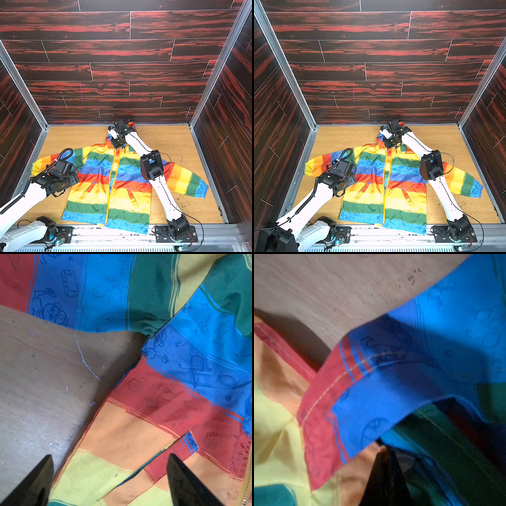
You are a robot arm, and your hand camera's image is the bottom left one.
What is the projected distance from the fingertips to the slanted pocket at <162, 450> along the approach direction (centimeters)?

About 6.5 centimeters.

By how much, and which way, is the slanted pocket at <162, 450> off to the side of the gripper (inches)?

2.8 inches right.

